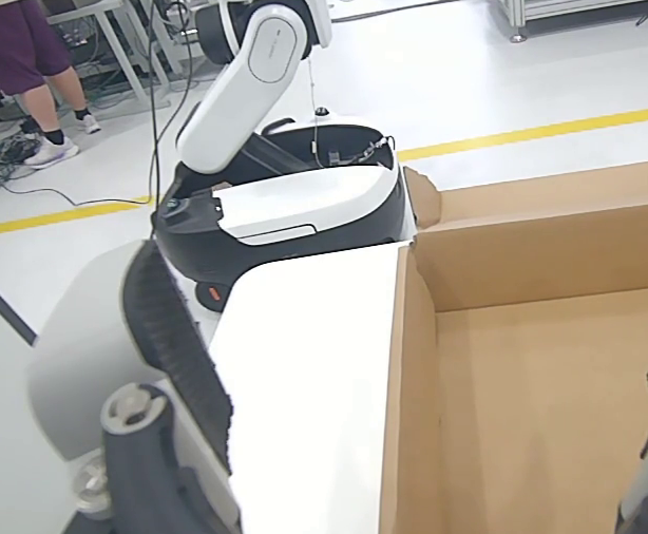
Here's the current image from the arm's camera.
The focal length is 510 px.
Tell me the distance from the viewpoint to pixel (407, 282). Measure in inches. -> 13.0 inches
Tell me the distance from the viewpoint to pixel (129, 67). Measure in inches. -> 131.2 inches
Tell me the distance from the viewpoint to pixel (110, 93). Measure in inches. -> 146.1 inches
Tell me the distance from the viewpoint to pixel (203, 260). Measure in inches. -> 54.5 inches
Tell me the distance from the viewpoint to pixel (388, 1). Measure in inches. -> 148.9 inches
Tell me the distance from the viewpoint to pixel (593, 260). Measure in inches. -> 13.3 inches
